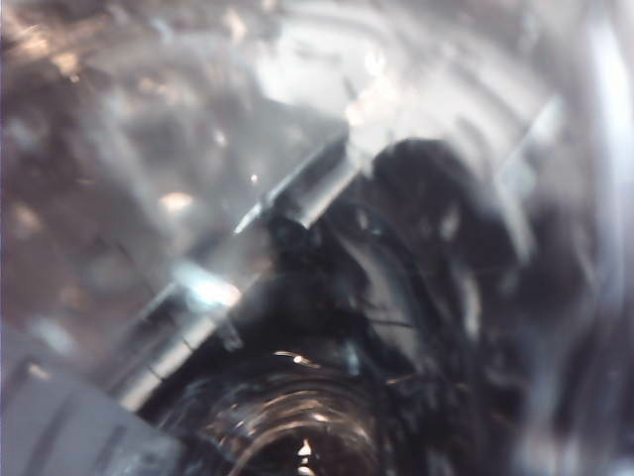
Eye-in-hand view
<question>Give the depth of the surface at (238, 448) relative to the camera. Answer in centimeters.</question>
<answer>14.0 cm, roughly.</answer>
